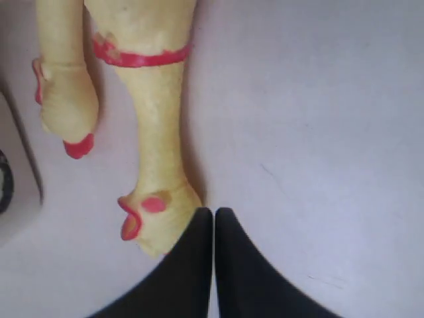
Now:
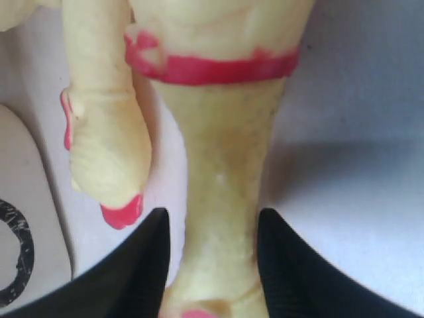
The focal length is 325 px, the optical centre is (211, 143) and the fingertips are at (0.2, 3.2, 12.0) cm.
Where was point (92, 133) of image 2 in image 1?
[58, 91]
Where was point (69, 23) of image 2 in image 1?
[40, 18]
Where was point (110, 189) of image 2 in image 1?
[71, 129]
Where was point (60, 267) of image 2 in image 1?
[32, 193]
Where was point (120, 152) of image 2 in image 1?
[78, 105]
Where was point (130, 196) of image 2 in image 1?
[84, 134]
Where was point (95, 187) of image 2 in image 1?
[61, 127]
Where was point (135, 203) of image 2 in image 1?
[88, 139]
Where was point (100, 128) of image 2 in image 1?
[63, 88]
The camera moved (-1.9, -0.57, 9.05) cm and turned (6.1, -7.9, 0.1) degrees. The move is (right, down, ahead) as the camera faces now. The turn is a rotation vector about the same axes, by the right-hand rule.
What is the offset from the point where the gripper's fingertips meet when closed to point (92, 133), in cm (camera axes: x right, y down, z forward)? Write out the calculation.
Same point in image 1: (58, 91)
Lens distortion: small, but the parallax is too slight for a reliable depth
Depth by eye ≈ 14.3 cm
Right of the camera = (x - centre x) × depth / focal length = (92 - 211) × 14.3 / 325 = -5.2 cm
Down from the camera = (y - centre y) × depth / focal length = (133 - 143) × 14.3 / 325 = -0.4 cm
From the fingertips = (right, down, depth) - fingertips = (-5.2, -0.4, 14.3) - (0.2, 3.2, 12.0) = (-5.4, -3.6, 2.3) cm
Would the fingertips close on that exact spot? no
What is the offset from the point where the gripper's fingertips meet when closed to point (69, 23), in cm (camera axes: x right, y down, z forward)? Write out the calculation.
Same point in image 1: (40, 18)
Lens distortion: small
Corrected for the turn = (40, 18) rotated by (-6.1, 7.9, -0.1) degrees = (98, 63)
Disparity in y = 63 - 23 = 40 px
Pixels from centre = 63 - 143 = -80 px
Depth = (focal length × move down - pixels from centre × move ahead) / disparity = (325 × (-0.57) - (-80) × 9.05) / 40 = (-185.25 - (-724)) / 40 = 538.75 / 40 = 13.5 cm
Right of the camera = (x - centre x) × depth / focal length = (69 - 211) × 13.5 / 325 = -5.9 cm
Down from the camera = (y - centre y) × depth / focal length = (23 - 143) × 13.5 / 325 = -5.0 cm
From the fingertips = (right, down, depth) - fingertips = (-5.9, -5.0, 13.5) - (0.2, 3.2, 12.0) = (-6.1, -8.2, 1.5) cm
Would the fingertips close on that exact spot? no
